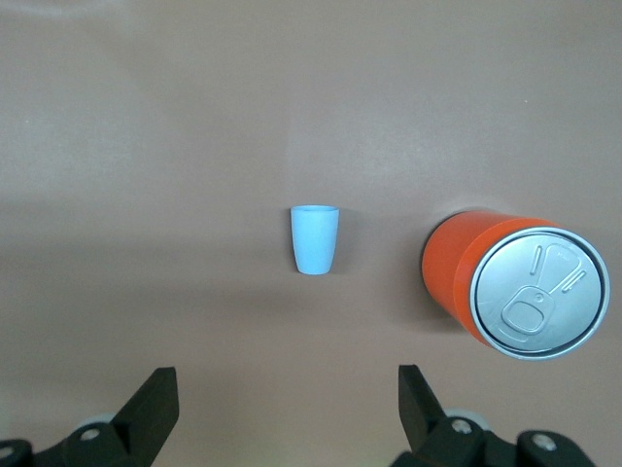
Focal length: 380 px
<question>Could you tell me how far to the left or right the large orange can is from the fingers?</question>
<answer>For the large orange can: 9.7 in to the right.</answer>
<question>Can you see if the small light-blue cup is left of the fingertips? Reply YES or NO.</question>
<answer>NO</answer>
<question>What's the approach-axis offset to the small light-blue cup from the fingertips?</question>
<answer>Roughly 17.2 in ahead of the tips.</answer>
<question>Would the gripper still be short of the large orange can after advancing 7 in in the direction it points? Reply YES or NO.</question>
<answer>YES</answer>
